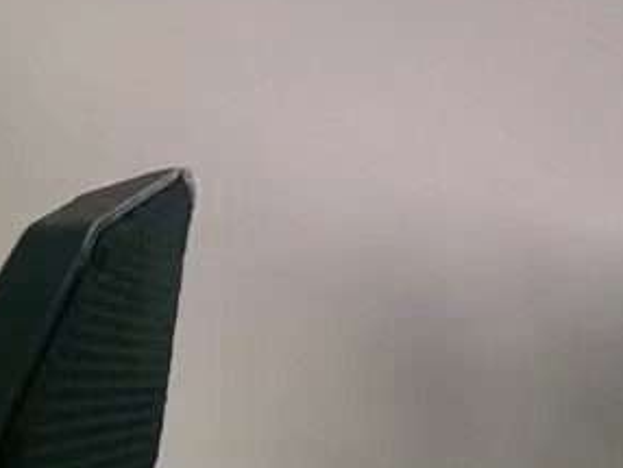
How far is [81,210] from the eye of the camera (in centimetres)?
8.3

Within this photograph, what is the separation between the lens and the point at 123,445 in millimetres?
80

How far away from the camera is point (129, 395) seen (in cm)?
8.2

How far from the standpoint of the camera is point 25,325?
0.068m

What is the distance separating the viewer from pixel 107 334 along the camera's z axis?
0.253 ft
